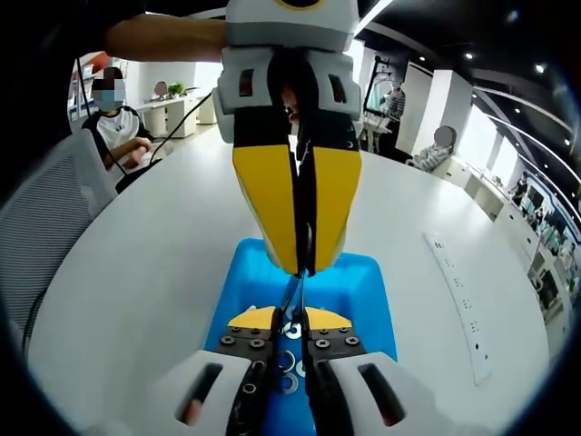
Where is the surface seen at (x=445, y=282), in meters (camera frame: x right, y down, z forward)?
(0.233, 0.091, 0.212)

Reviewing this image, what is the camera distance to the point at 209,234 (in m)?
0.221

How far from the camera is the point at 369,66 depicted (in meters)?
2.644

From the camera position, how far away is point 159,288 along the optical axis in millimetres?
151

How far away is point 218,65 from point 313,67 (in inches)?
183.17

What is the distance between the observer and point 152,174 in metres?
0.312

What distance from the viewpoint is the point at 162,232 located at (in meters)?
0.208

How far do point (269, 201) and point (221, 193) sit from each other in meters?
0.252

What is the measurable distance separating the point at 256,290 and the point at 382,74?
6.491 feet

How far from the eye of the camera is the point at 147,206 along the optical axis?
0.238 metres

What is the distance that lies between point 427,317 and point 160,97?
171.96 inches

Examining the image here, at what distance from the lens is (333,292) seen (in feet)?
0.588

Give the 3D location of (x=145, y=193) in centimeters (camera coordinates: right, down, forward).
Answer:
(-25.4, -4.9, 26.1)

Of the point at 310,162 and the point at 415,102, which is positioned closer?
the point at 310,162

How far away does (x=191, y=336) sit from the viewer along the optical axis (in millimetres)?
126

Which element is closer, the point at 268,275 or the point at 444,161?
the point at 268,275

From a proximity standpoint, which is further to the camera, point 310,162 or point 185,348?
point 185,348

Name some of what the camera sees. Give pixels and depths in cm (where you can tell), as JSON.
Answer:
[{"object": "container", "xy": [363, 300], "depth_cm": 15.5}, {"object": "table", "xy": [119, 272]}]
